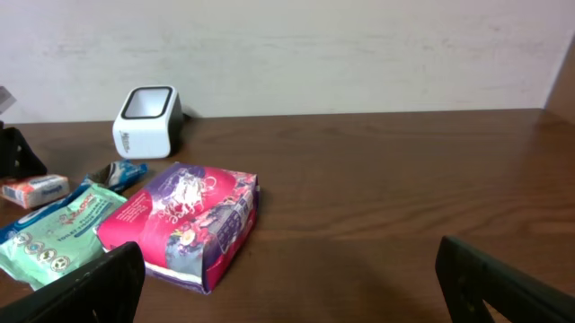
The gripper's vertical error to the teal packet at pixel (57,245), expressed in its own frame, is 11.7 cm down.
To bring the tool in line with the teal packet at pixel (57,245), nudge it left.
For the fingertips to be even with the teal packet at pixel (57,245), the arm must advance 14.3 cm.
